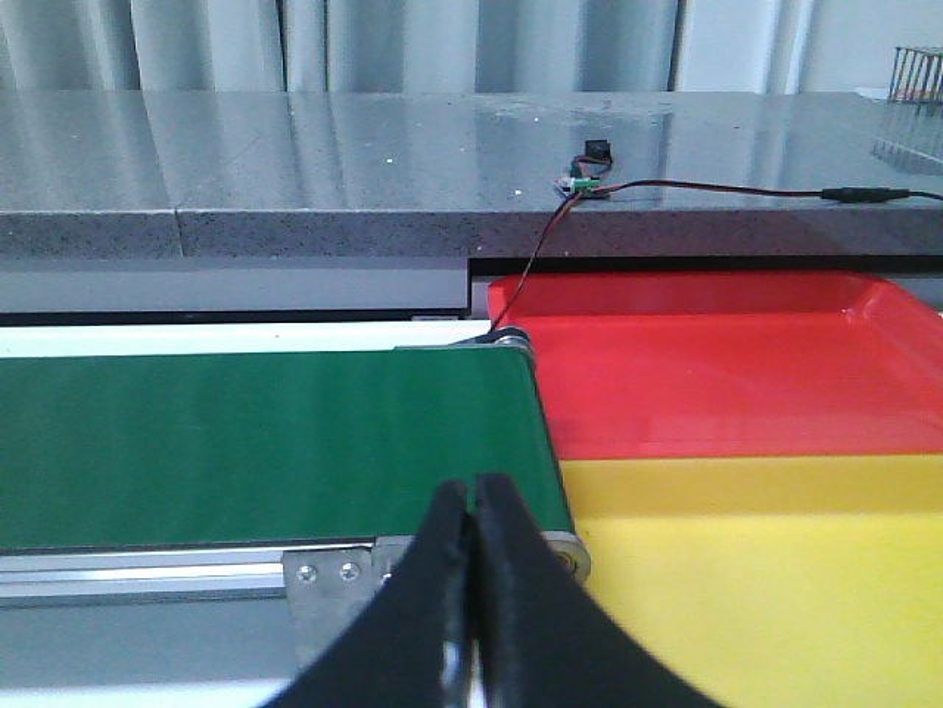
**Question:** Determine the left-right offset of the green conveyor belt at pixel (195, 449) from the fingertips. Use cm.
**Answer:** left: 12.4

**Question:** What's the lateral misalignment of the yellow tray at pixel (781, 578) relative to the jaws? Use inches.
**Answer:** right: 5.6

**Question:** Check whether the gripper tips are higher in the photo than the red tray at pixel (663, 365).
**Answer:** no

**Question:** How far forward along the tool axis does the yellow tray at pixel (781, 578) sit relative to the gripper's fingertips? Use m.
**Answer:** 0.185

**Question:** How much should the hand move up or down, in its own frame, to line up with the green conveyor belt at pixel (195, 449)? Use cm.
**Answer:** down: 8.8

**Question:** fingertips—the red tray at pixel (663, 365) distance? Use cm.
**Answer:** 44.1

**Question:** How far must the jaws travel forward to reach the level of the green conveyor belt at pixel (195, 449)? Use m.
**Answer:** 0.185

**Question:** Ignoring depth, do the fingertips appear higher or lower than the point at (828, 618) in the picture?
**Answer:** higher

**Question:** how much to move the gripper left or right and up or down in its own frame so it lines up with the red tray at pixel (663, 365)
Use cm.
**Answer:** right: 13.9, down: 13.5

